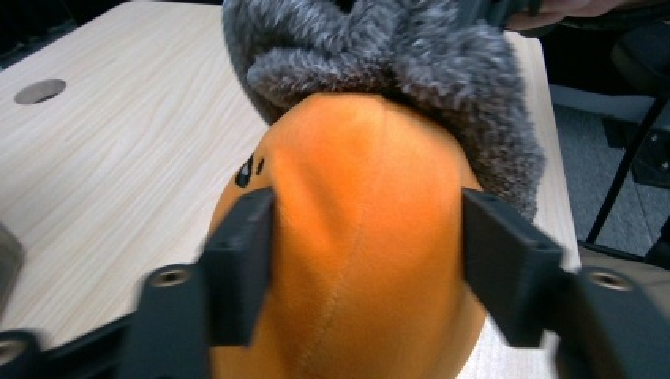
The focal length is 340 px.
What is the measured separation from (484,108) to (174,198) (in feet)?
0.750

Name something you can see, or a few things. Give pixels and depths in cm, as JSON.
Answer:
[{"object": "orange plush toy", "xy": [356, 229], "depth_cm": 7.9}]

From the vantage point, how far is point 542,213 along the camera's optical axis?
23.9cm

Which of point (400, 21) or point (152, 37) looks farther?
point (152, 37)

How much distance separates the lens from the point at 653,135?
1.206 meters

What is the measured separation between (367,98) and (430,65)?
29 mm

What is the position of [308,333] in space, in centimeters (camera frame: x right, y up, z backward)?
(-0.6, -3.2, -7.6)

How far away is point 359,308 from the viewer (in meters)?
0.077

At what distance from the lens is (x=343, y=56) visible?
11.5cm

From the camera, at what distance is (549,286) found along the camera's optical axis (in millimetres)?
68

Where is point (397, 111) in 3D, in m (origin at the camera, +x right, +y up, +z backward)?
(0.018, 0.022, -0.098)

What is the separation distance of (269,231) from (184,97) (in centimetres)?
31.8

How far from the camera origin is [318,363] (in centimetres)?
7.5

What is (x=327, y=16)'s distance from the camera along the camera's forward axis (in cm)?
11.8

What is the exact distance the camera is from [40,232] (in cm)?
24.3

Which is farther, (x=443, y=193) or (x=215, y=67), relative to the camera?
(x=215, y=67)

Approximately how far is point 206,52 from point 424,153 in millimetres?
398

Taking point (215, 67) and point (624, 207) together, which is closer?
point (215, 67)
